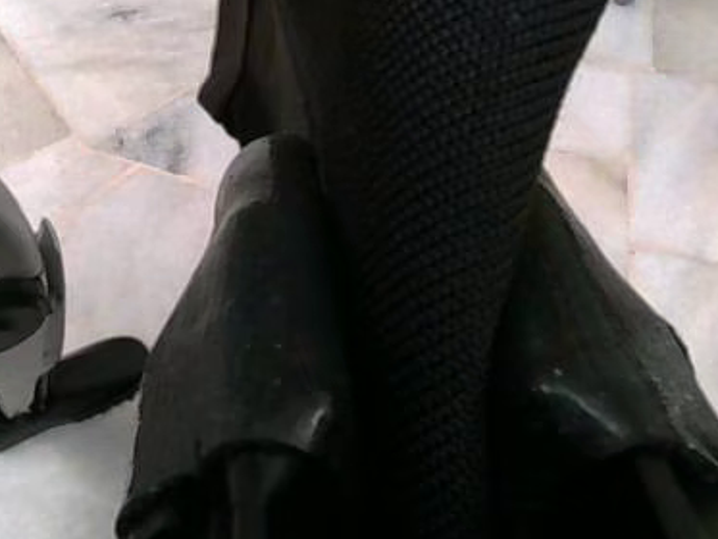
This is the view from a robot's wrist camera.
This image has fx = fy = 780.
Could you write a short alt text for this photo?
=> Close view of a dark mesh-textured object between two black gripper fingers, above a pale floor.
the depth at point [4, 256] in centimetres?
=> 41.1 cm
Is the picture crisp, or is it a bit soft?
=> It's a bit soft and blurry, with little detail in the darkest areas.
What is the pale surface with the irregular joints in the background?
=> A stone-tiled floor, marble-like
